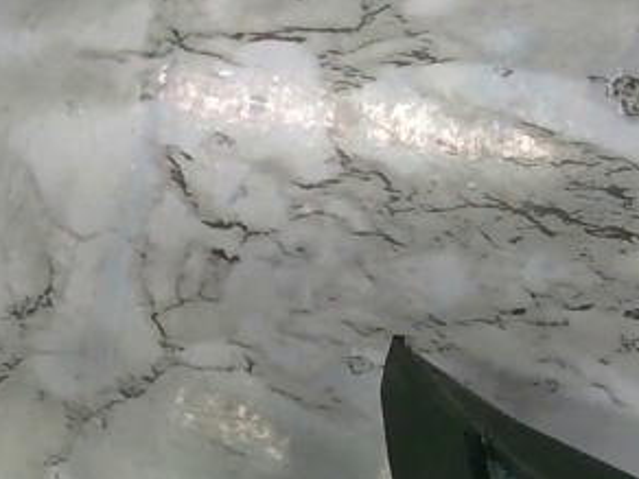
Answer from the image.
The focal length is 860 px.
Along the optical axis, what's the offset from the surface at (607, 195) to the surface at (163, 399)? Use a full sentence. Compared with the surface at (607, 195), the surface at (163, 399) is farther from the lens by 1.3in.
Could you estimate how far the surface at (173, 348) is from the camera? Use a full sentence. Seen from the camera, the surface at (173, 348) lies at a depth of 7.5in.
which one is more distant the surface at (583, 241) or the surface at (5, 377)
Use a full sentence. Between the surface at (583, 241) and the surface at (5, 377), the one lying at greater depth is the surface at (5, 377).
depth from camera for the surface at (589, 195)
Use a full sentence. From the lens, the surface at (589, 195) is about 6.3in away.
the depth at the surface at (259, 335)? Use a full sentence. Looking through the camera, the surface at (259, 335) is about 7.2in away.
How far is the surface at (607, 195) away from the surface at (163, 399)? Use a full sentence. The surface at (163, 399) lies at a distance from the surface at (607, 195) of about 4.0in.
Taking depth into account, what's the distance between the surface at (589, 195) and the surface at (583, 241)? Use a full sentence. The distance of the surface at (589, 195) from the surface at (583, 241) is about 0.3in.
